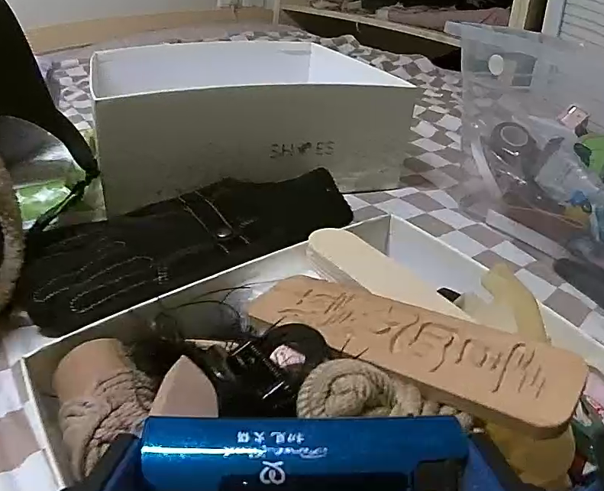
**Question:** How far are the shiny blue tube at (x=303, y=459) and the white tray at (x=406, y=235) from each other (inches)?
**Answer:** 10.1

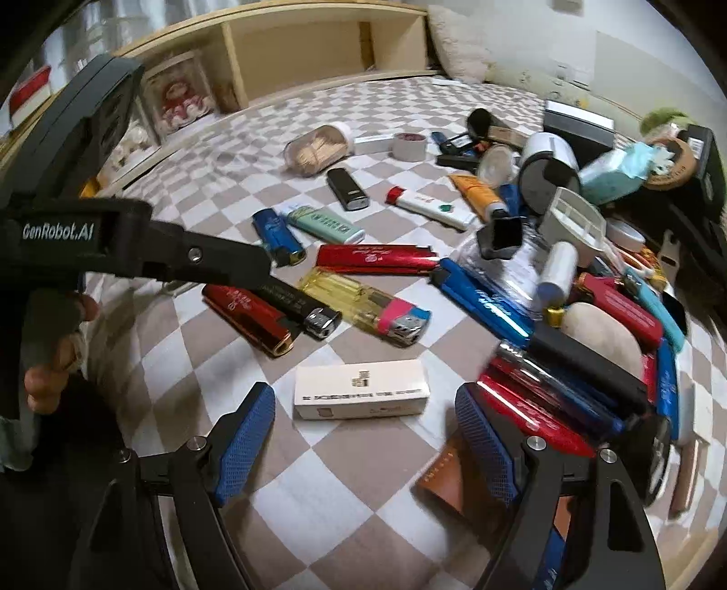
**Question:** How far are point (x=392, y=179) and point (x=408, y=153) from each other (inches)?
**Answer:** 2.6

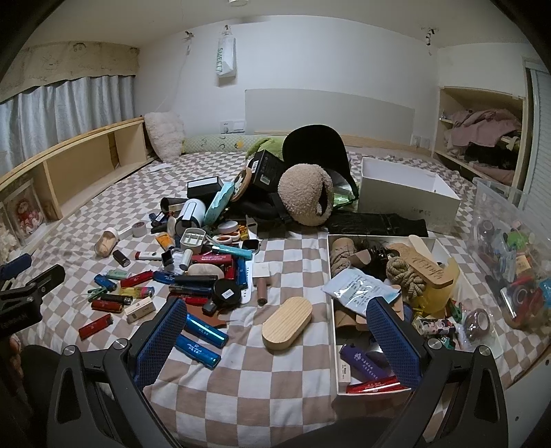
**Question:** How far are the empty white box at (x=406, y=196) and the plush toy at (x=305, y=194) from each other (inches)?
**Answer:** 11.0

